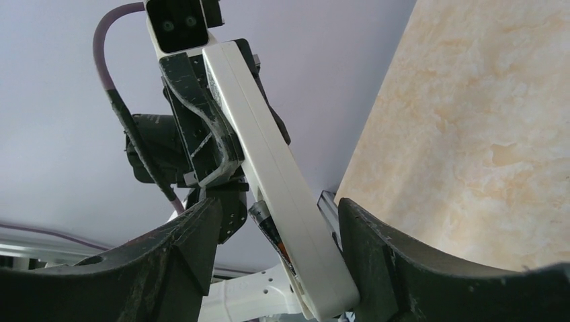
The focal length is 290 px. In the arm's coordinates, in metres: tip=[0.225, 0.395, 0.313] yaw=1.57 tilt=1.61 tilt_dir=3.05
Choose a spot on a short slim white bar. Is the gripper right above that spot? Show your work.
Short slim white bar: at (323, 283)
Where the gripper would land: (277, 202)
Error right in the image ≈ 0.015 m
Error up in the image ≈ -0.046 m
Image right, in the arm's axes = (cos(yaw), sin(yaw)) = (cos(1.57), sin(1.57)) = (0.001, 1.000)
Image up, in the arm's axes = (-sin(yaw), cos(yaw)) = (-1.000, 0.001)
Move = error right × image right + error up × image up = 0.015 × (0.001, 1.000) + (-0.046) × (-1.000, 0.001) = (0.046, 0.015) m
Goal = tip + move = (0.225, 0.395) + (0.046, 0.015) = (0.271, 0.410) m
Length of the move = √(0.046² + 0.015²) = 0.048 m
Lined up (within 0.02 m)? 0.048 ≥ 0.02, so no
